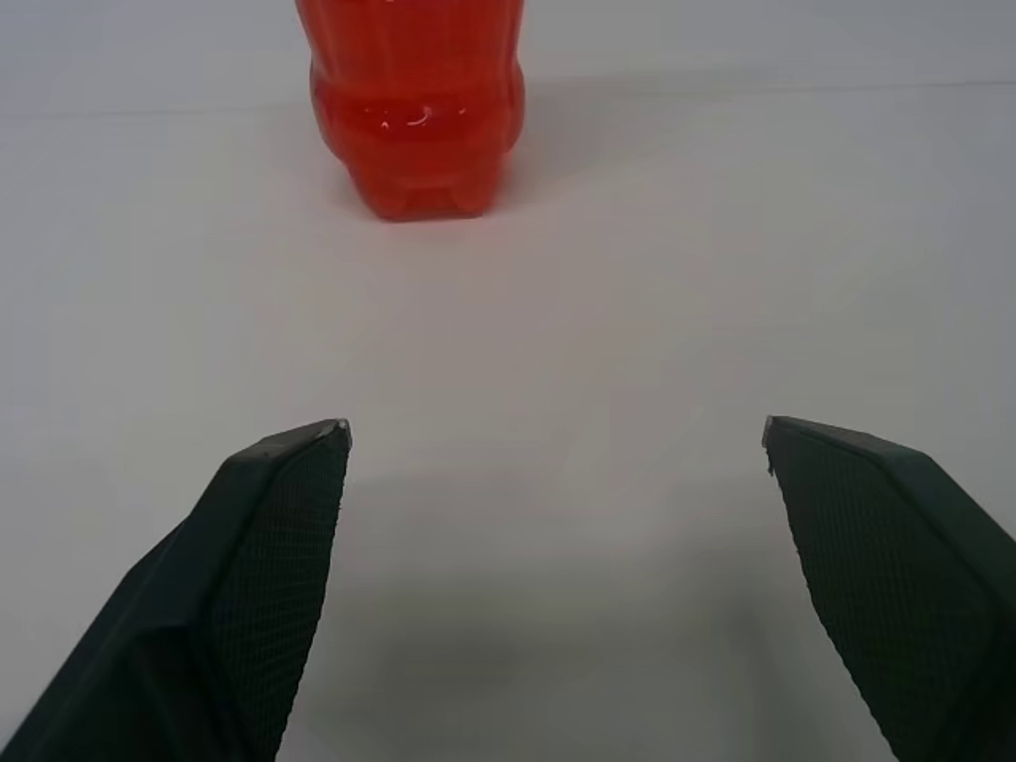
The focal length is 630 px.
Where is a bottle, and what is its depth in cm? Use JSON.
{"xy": [418, 91], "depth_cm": 15.9}
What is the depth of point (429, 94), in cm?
16.0
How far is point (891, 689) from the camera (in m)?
0.069
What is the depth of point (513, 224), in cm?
19.6
